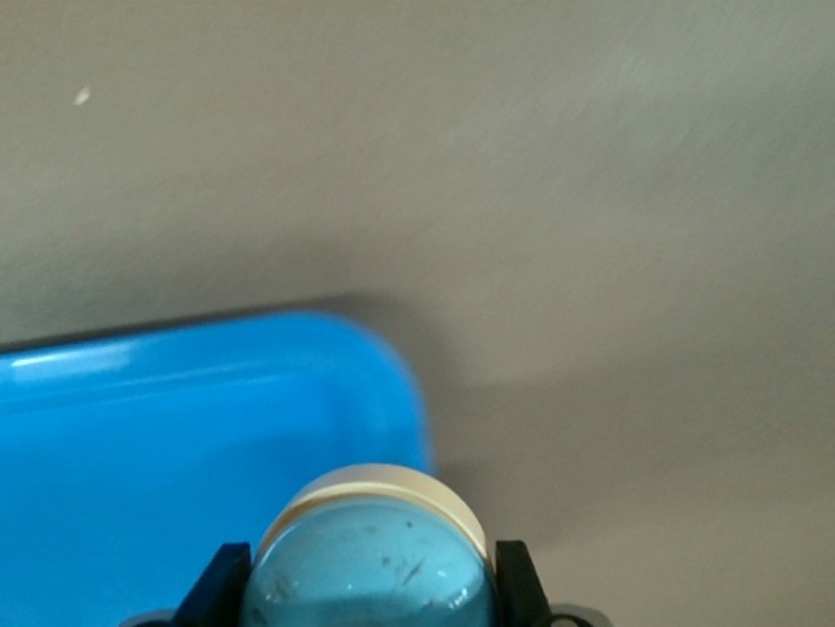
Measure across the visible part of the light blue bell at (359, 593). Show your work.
Actual size ≈ 5.4 cm
Edge pixels: (245, 593), (495, 593)
Size in the image = 495 - 245 = 250 px
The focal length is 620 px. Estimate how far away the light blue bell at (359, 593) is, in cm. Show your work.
Depth = focal length * actual size / size in the image = 620 * 5.4 / 250 = 13.4 cm
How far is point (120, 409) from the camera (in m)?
0.209
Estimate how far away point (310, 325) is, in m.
0.176
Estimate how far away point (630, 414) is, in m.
0.221
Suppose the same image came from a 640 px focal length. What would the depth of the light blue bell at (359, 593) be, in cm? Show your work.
Depth = focal length * actual size / size in the image = 640 * 5.4 / 250 = 13.8 cm
